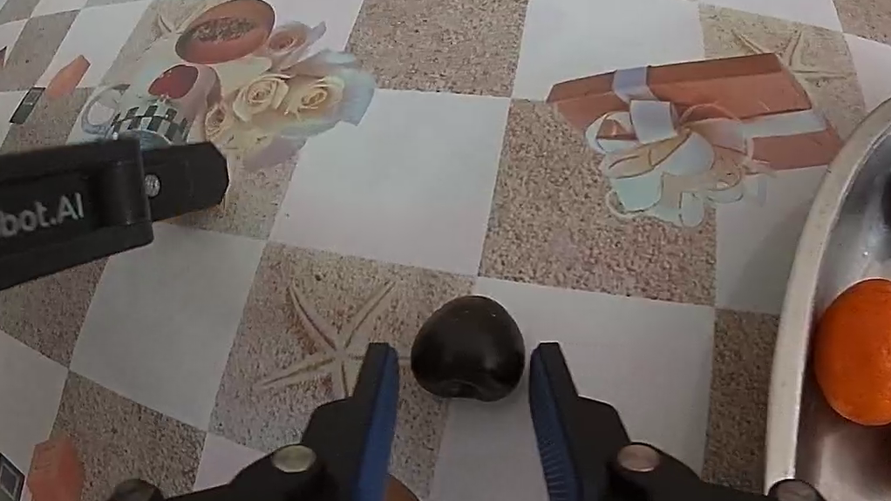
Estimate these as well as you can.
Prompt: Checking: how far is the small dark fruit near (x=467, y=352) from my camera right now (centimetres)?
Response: Estimated at 11.7 cm.

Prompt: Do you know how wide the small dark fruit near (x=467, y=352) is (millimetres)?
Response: About 25 mm, judging by the image.

